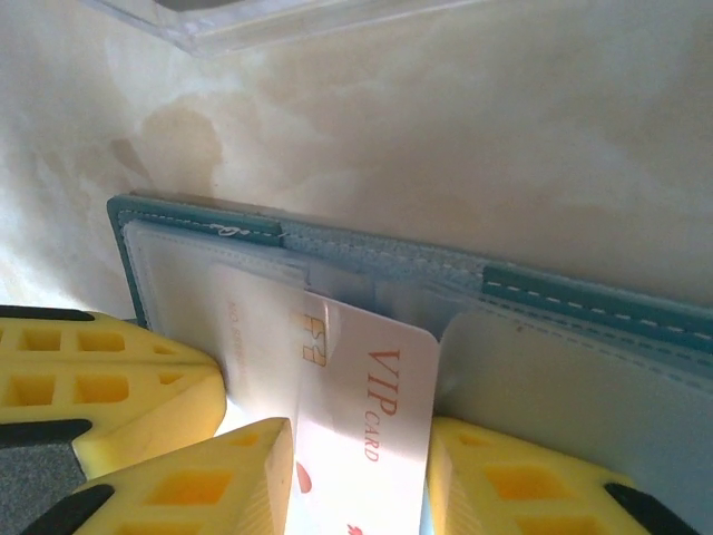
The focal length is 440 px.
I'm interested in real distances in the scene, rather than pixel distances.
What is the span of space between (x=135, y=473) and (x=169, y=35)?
81 mm

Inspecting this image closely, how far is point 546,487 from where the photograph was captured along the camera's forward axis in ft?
0.226

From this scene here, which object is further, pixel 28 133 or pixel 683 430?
pixel 28 133

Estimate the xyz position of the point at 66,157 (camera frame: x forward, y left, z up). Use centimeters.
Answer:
(12.4, 8.3, 3.3)

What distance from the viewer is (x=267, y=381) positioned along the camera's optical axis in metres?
0.105

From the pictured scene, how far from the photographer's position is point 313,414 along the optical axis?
9.9 centimetres

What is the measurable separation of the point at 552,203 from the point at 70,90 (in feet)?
0.383

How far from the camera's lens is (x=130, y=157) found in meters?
0.109

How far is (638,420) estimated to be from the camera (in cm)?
7.0

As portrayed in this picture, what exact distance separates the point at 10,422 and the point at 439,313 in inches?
3.04

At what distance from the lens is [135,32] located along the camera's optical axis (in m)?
0.091

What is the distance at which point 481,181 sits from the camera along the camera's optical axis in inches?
2.65

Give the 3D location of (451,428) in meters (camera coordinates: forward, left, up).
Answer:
(0.082, -0.018, -0.029)

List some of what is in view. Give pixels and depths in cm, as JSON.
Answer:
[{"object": "card", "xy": [372, 379], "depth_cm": 8.6}]

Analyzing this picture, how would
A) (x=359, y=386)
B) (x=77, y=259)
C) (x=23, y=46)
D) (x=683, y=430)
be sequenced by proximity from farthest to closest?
(x=77, y=259), (x=23, y=46), (x=359, y=386), (x=683, y=430)

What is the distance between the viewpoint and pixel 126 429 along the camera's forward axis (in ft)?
0.268

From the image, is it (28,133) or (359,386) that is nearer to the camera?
(359,386)
